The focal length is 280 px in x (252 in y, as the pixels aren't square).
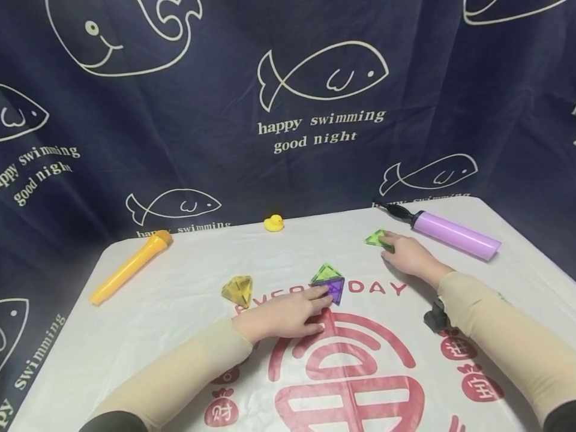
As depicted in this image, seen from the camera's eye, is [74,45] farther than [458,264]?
No

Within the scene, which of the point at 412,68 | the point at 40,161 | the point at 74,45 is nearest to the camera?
the point at 74,45

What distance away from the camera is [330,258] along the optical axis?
638 mm

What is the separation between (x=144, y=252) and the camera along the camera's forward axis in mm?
662

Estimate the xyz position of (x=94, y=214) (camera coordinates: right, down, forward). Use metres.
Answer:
(-0.481, -0.005, 0.668)

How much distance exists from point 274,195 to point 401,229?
0.315 m

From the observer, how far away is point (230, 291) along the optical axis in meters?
0.561

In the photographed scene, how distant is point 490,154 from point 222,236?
663mm

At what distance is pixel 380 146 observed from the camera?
63.5 centimetres

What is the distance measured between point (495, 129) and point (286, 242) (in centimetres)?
52.2

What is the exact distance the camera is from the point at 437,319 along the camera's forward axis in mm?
477

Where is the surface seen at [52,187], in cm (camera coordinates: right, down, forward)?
(-52.7, -7.1, 59.7)

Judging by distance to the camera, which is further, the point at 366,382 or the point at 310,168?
the point at 310,168

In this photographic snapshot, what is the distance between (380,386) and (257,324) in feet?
0.697

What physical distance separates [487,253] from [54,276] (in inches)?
35.29

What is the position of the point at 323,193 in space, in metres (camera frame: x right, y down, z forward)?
(0.088, -0.063, 0.719)

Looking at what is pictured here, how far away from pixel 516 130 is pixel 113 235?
3.189 feet

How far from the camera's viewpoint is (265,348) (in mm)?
488

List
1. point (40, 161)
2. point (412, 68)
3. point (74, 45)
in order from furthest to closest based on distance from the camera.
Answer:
1. point (40, 161)
2. point (412, 68)
3. point (74, 45)

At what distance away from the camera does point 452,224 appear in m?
0.636

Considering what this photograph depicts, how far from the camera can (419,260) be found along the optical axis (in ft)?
1.748

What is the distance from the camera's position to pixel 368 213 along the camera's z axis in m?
0.737

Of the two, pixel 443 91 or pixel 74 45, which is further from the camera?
pixel 443 91
